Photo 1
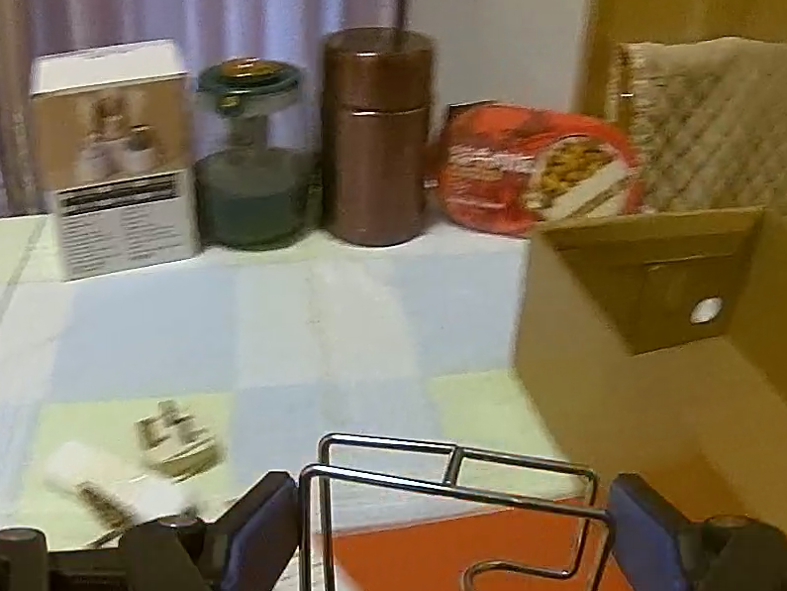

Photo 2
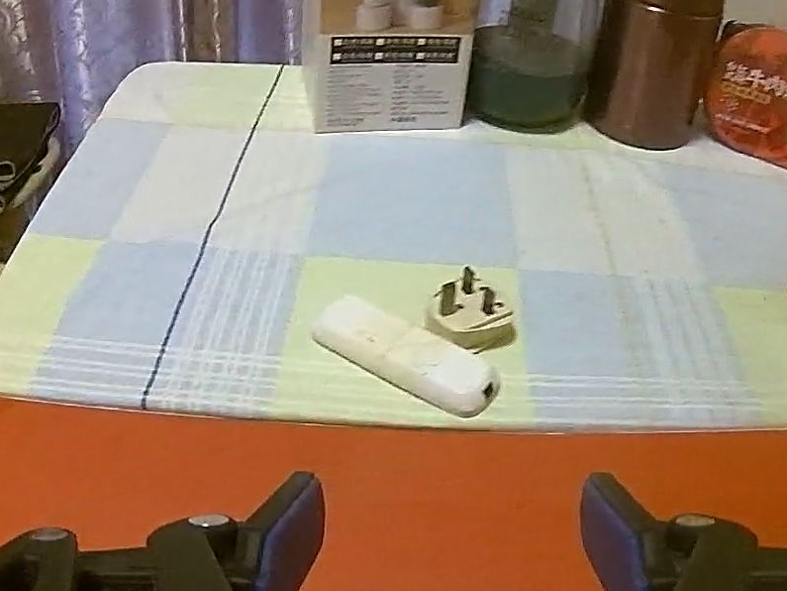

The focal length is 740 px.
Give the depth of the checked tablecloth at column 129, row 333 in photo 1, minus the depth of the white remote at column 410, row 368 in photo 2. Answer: 6.3 inches
